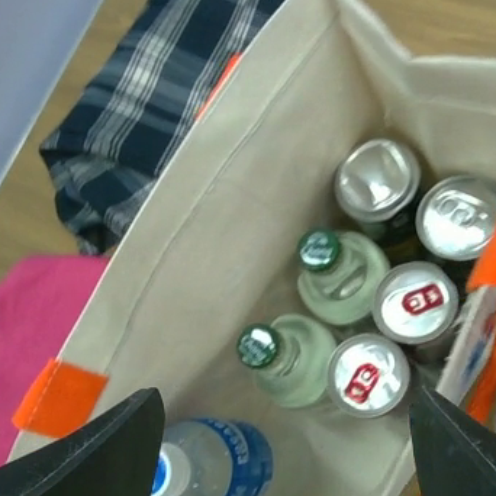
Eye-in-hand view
Input: If pixel rows were numbered from the bottom of the photo upward, which of the Pocari Sweat bottle at (x=221, y=467) or the green-capped Chang bottle at (x=289, y=351) would sit on a higher-numbered row?
Output: the green-capped Chang bottle
Input: Which direction, left or right, in the camera's frame, would you tell someone to slide the Pocari Sweat bottle at (x=221, y=467) so it sits level with the gripper side to side?
Output: right
Input: Coming at the Pocari Sweat bottle at (x=221, y=467) from the side opposite the gripper: is that from the right or left in the image?
Output: left
